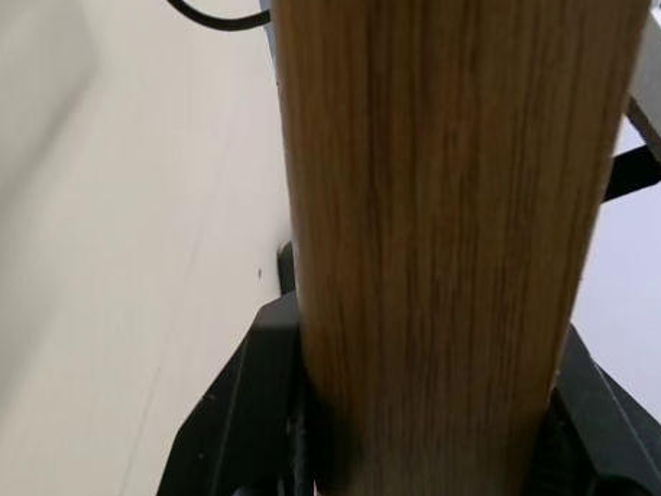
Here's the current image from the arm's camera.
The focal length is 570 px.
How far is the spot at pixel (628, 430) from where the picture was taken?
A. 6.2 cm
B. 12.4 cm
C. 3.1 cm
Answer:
A
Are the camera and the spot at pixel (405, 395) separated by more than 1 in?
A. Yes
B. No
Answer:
A
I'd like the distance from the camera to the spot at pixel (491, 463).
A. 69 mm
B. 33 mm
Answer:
A
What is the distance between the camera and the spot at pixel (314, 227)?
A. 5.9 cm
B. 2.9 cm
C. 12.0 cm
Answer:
A
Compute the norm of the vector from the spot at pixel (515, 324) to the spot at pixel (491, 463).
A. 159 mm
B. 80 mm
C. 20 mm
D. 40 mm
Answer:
C
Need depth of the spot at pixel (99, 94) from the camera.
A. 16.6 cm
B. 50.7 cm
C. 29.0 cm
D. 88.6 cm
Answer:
C
